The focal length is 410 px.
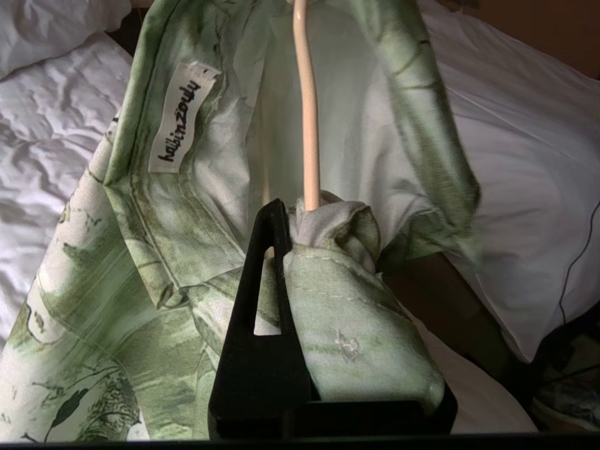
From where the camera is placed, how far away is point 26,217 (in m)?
0.522

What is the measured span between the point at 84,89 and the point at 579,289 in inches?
48.04

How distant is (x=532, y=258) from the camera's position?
1.042 m

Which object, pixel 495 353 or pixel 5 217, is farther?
pixel 495 353

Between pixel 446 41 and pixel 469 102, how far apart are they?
0.433 m

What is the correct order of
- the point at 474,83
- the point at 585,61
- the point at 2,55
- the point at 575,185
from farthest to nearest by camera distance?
the point at 585,61
the point at 474,83
the point at 575,185
the point at 2,55

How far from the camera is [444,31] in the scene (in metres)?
1.533

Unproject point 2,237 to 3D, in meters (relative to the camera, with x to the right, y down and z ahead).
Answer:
(-0.391, 0.016, 0.491)

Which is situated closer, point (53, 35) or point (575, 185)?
point (53, 35)

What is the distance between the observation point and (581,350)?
1.387 meters

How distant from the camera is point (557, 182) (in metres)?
0.998

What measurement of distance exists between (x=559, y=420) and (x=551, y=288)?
0.478m

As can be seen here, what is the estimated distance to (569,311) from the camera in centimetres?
106.5

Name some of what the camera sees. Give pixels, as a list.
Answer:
- shirt (125, 262)

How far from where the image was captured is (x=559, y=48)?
78.59 inches

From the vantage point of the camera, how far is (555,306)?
3.441ft

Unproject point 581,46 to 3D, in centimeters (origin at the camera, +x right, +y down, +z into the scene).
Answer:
(128.9, -82.3, 198.3)

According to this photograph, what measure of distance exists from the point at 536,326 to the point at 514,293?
97mm
